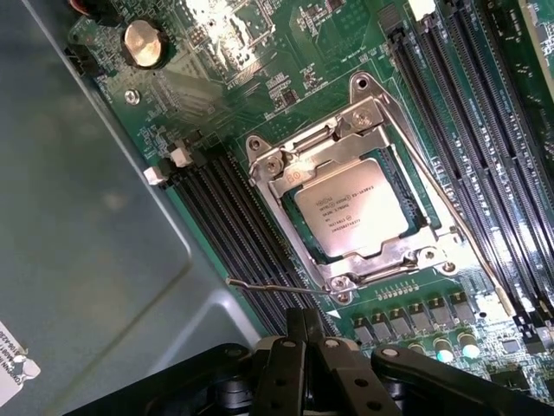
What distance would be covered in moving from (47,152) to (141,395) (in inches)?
4.63

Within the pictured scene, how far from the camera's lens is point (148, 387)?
8.1 centimetres

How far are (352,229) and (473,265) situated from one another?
0.059 meters

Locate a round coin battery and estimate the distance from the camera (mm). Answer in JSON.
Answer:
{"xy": [143, 43], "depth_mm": 158}

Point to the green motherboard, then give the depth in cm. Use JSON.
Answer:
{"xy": [217, 86], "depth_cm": 16.1}

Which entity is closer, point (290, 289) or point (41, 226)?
point (41, 226)

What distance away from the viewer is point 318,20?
0.451 ft

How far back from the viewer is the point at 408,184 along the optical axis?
5.87 inches

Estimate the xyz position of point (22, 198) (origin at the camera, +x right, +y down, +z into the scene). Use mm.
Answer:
(-98, -5, 130)

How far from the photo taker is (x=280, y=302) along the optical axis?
19.9 centimetres

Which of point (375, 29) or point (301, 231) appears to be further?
point (301, 231)

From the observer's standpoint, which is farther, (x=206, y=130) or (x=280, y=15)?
(x=206, y=130)

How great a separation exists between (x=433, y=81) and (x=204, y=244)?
5.55 inches

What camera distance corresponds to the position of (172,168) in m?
0.164

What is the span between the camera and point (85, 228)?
5.80 inches

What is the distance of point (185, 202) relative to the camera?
186mm

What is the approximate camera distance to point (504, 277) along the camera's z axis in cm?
15.5

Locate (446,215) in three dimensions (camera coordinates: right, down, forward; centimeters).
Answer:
(7.6, 0.2, 15.1)
